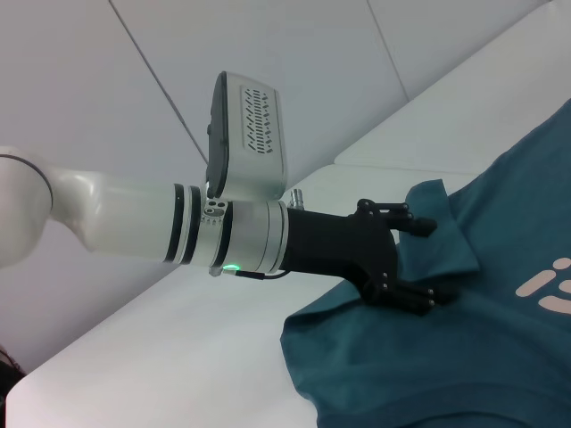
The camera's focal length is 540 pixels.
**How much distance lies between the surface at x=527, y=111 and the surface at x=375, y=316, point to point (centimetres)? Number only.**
39.1

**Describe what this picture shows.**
A robot arm with a black gripper reaches towards a piece of dark fabric with a pale printed design, lying on a white surface.

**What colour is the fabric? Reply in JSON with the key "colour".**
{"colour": "dark teal blue"}

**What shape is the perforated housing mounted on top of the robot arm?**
A box with rounded corners

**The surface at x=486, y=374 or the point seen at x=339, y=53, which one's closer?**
surface at x=486, y=374

